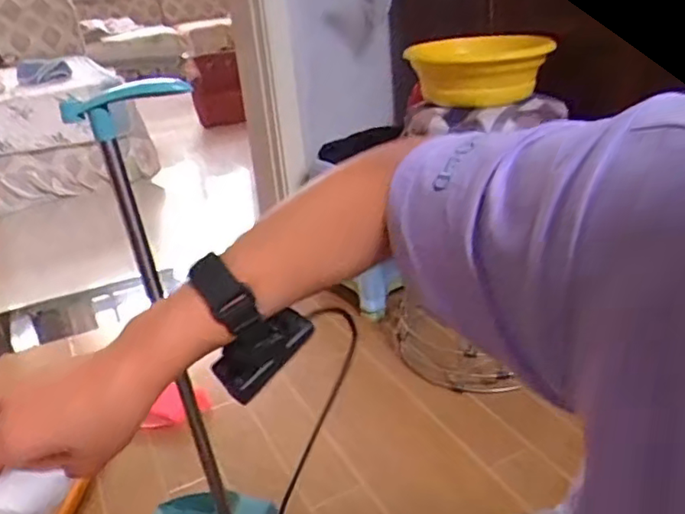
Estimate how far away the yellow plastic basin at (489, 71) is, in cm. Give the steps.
Edge pixels: (403, 58), (556, 47)
Physical size ≈ 27.3 cm
Apparent size = √((556 - 403)² + (58 - 47)²) = 153 px
Focal length ≈ 610 px
Distance from the camera = focal length × physical size / apparent size = 610 × 27.3 / 153 = 108.8 cm
